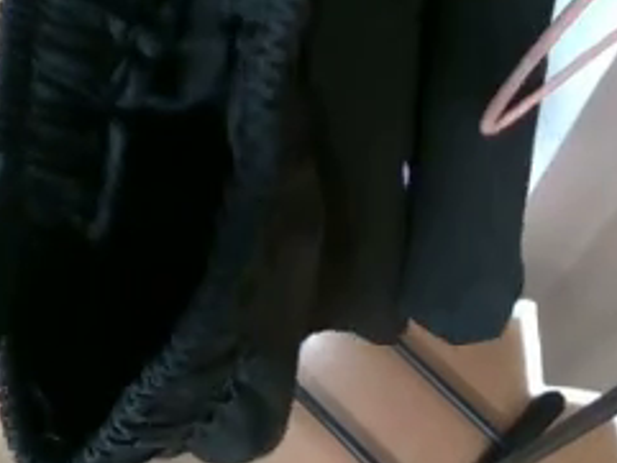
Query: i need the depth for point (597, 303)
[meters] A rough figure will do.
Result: 1.11 meters
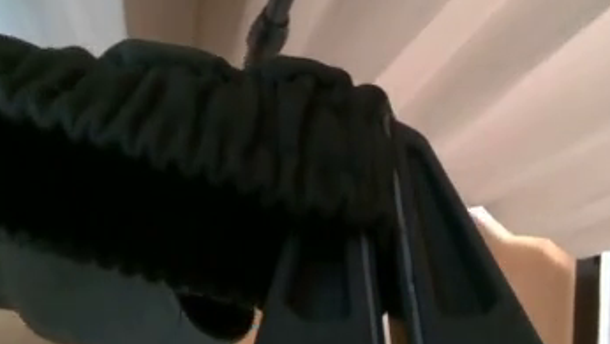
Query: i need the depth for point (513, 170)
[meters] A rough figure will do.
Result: 1.14 meters
